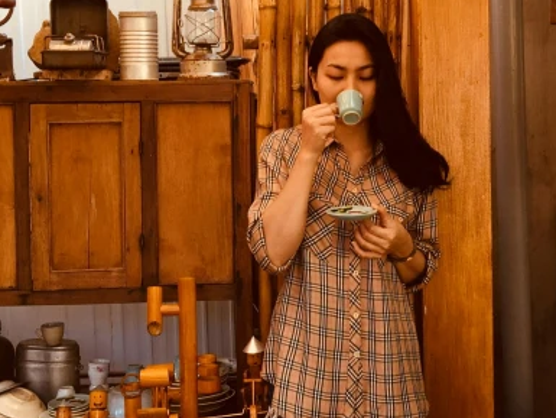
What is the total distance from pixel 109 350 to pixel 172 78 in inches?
60.9

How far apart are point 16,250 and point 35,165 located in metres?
0.31

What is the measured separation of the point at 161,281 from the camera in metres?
3.42

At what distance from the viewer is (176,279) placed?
3397 mm

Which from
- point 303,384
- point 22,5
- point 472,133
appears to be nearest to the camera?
point 303,384

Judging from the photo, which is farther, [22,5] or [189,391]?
[22,5]

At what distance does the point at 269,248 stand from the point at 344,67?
55 centimetres

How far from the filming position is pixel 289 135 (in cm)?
272

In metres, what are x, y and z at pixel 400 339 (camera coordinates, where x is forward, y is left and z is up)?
(2.68, -0.36, -0.38)

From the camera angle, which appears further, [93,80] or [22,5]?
[22,5]

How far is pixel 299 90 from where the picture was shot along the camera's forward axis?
3.40 meters

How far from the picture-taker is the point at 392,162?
2.71 metres

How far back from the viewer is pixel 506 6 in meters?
4.21

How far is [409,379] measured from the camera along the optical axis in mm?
2679

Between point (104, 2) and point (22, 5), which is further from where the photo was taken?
point (22, 5)

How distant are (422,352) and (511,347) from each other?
1179mm

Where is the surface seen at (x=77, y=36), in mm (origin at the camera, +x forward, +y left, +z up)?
(3327, 721, 620)

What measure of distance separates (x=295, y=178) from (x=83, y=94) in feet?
3.83

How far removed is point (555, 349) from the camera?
16.4 feet

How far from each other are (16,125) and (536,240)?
9.42 feet

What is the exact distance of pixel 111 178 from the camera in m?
3.37

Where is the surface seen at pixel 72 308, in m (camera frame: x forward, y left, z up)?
(4.37, 0.94, -0.45)

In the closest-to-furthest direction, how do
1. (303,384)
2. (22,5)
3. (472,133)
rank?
(303,384)
(472,133)
(22,5)
